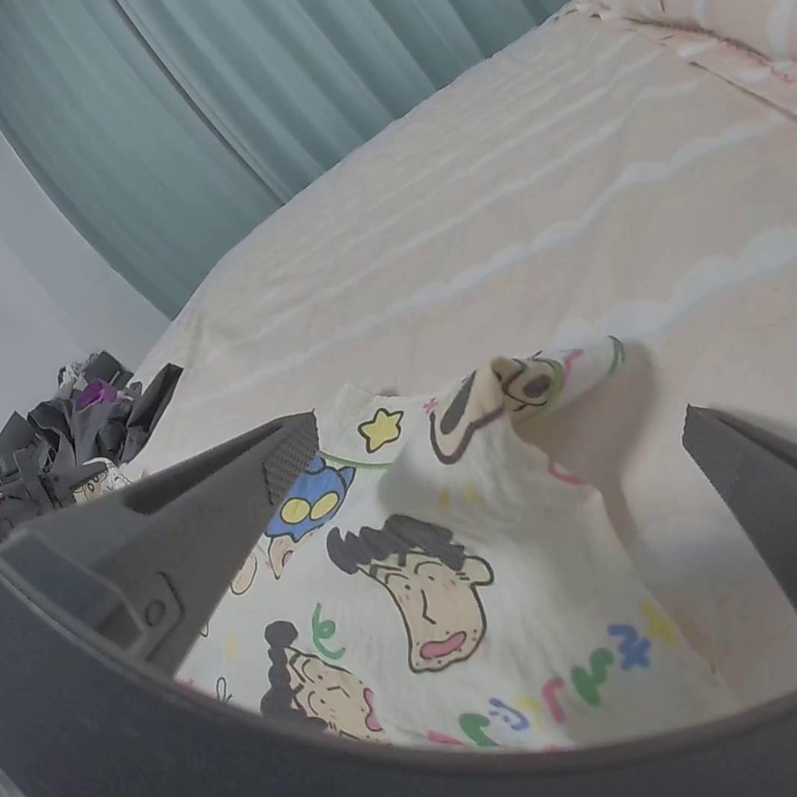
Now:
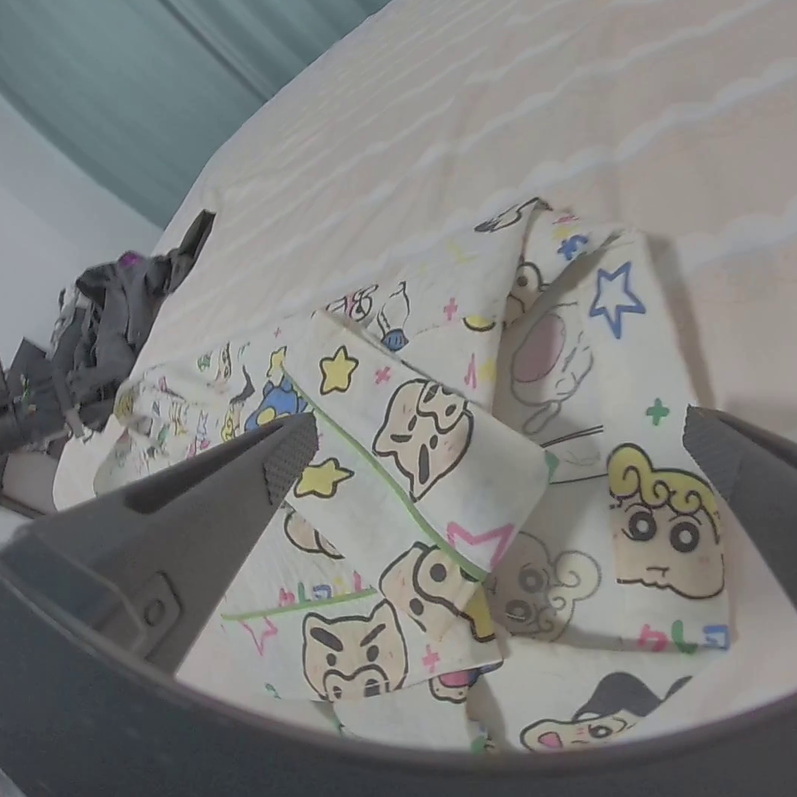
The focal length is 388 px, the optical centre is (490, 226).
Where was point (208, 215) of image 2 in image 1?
[174, 368]
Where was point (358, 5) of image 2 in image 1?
[384, 108]
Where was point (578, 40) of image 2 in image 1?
out of view
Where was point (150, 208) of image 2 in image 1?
[161, 298]
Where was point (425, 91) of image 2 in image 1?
[455, 303]
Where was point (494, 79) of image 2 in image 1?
[619, 340]
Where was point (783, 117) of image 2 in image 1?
out of view
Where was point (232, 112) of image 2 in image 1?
[247, 213]
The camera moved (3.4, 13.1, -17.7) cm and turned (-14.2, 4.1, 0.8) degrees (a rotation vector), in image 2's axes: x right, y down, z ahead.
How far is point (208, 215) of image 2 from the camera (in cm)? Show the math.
In image 1: (174, 368)
Lens distortion: too large to triangulate
Depth ≈ 64.5 cm
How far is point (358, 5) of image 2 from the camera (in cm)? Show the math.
In image 1: (384, 108)
Lens distortion: too large to triangulate
Depth ≈ 135.8 cm
